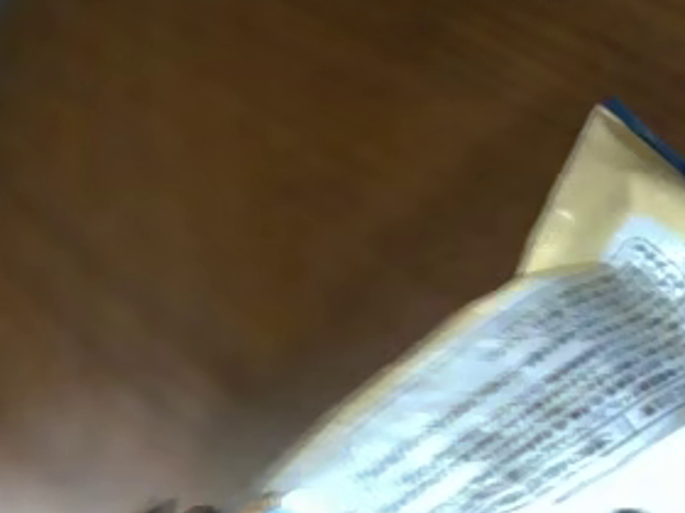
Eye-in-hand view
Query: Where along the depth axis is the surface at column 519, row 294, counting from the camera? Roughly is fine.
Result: 7 in
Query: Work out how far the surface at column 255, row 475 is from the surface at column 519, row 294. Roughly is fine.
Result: 5 in
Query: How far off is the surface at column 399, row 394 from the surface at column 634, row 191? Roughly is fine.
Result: 3 in
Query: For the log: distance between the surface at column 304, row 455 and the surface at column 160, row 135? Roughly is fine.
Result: 7 in
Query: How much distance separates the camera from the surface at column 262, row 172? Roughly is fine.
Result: 12 in
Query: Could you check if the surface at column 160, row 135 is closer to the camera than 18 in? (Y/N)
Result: Y
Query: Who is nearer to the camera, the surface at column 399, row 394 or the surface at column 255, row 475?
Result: the surface at column 399, row 394
